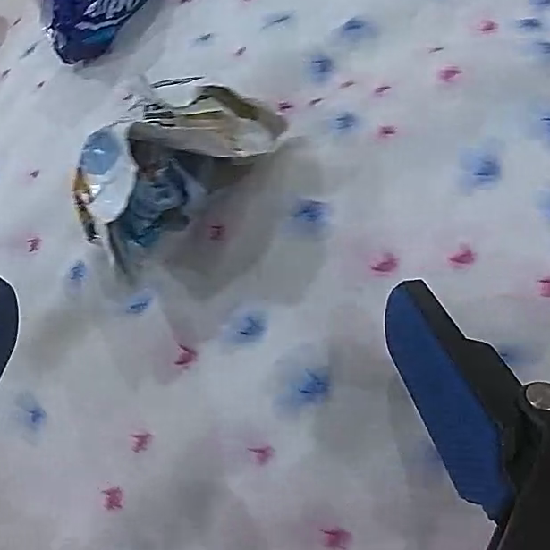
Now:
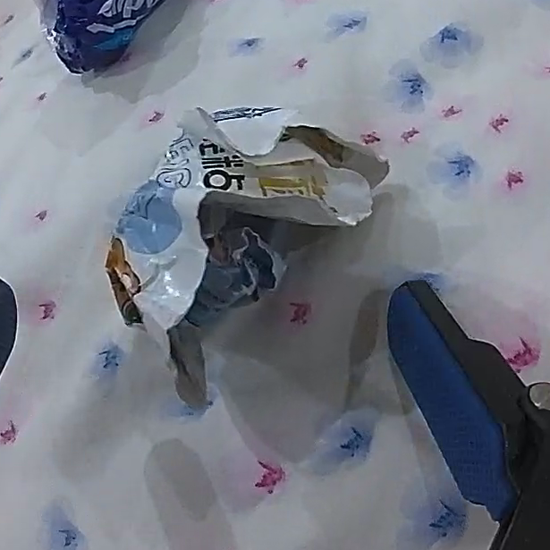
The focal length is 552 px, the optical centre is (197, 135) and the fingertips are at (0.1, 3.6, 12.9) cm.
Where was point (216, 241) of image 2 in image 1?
[149, 168]
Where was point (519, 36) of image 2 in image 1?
[413, 24]
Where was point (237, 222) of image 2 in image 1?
[160, 153]
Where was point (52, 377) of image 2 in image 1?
[33, 293]
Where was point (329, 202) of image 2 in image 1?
[237, 144]
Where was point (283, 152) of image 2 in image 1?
[201, 105]
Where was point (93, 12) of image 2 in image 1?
[80, 13]
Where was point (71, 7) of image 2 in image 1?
[63, 9]
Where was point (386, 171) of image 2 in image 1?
[286, 125]
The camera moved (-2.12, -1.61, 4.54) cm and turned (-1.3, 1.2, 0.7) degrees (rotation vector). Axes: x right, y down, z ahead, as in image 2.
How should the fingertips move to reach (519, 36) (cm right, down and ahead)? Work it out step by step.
Same point in image 1: (413, 24)
Lens distortion: too large to triangulate
Depth ≈ 14.0 cm
Right of the camera ≈ 9.4 cm
Down from the camera ≈ -2.9 cm
From the fingertips = (right, down, depth) - fingertips = (9.4, -2.9, 14.0) - (0.1, 3.6, 12.9) = (9.3, -6.5, 1.1) cm
Would closing now pinch that exact spot? no
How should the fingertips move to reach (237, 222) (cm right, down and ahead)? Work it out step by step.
Same point in image 1: (160, 153)
Lens distortion: small
With the camera's turn undone = (160, 153) rotated by (1.3, -1.2, -0.7) degrees = (149, 141)
Parallax in x = 149 - 237 = -88 px
Pixels from centre = 149 - 197 = -48 px
Depth = (focal length · move right - pixels from centre · move ahead) / parallax = (552 · (-2.12) - (-48) · 4.54) / (-88) = (-1170.24 - (-217.92)) / (-88) = -952.32 / (-88) = 10.8 cm
Right of the camera = (x - centre x) · depth / focal length = (237 - 197) · 10.8 / 552 = 0.8 cm
Down from the camera = (y - centre y) · depth / focal length = (222 - 135) · 10.8 / 552 = 1.7 cm
From the fingertips = (right, down, depth) - fingertips = (0.8, 1.7, 10.8) - (0.1, 3.6, 12.9) = (0.7, -1.9, -2.1) cm
Would closing now pinch that exact spot? no
